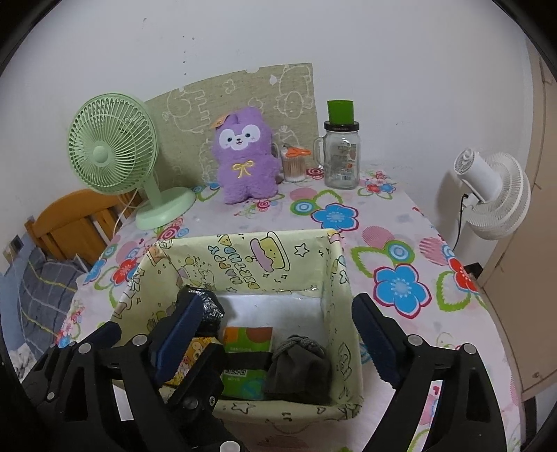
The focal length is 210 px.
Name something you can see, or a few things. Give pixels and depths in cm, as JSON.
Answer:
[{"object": "green tissue pack", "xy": [246, 385], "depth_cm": 14.6}, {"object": "pale yellow cartoon-print box", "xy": [243, 250], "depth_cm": 20.4}, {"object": "dark grey cloth pouch", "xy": [299, 364], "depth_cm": 14.0}, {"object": "green lid", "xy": [340, 112], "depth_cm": 33.8}, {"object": "green desk fan", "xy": [115, 153], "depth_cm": 27.7}, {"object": "purple plush toy", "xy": [245, 156], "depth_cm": 40.7}]

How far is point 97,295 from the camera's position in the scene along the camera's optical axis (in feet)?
0.945

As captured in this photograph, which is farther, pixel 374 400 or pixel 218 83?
pixel 218 83

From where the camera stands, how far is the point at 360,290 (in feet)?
0.791

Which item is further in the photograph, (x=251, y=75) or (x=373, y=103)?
(x=373, y=103)

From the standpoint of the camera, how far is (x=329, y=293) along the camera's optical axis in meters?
0.169

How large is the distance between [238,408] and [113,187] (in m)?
0.433

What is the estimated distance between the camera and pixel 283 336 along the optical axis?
0.680 ft

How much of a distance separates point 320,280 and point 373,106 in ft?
1.583

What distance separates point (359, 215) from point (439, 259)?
0.526 ft

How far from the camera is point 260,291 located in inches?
9.19

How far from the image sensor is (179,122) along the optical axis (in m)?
0.452

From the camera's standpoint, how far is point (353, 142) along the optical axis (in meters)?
0.367

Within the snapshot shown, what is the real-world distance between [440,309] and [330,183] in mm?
325

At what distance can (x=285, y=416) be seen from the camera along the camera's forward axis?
80 mm

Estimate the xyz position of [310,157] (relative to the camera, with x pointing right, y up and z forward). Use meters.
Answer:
(0.083, 0.199, 0.497)

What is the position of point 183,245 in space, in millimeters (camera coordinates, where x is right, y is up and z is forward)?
(-95, -7, 204)

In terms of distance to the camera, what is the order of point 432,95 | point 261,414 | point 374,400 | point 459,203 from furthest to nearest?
point 459,203 → point 432,95 → point 374,400 → point 261,414
